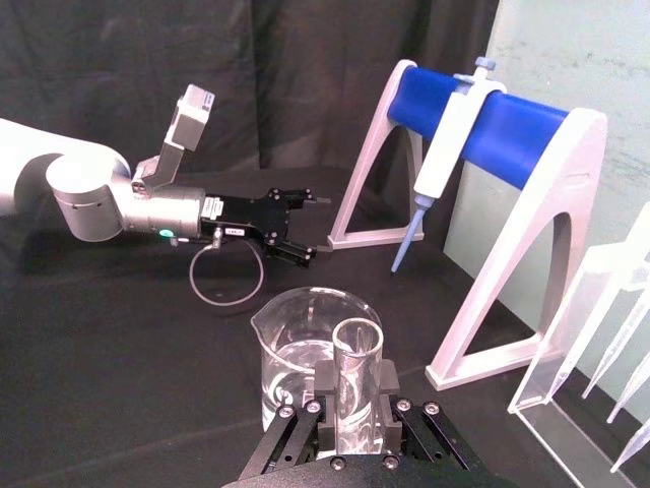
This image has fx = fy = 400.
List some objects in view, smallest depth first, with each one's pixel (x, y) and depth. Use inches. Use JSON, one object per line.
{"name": "white pipette", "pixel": [635, 312], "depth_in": 11.3}
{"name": "clear glass beaker", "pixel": [295, 329], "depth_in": 13.7}

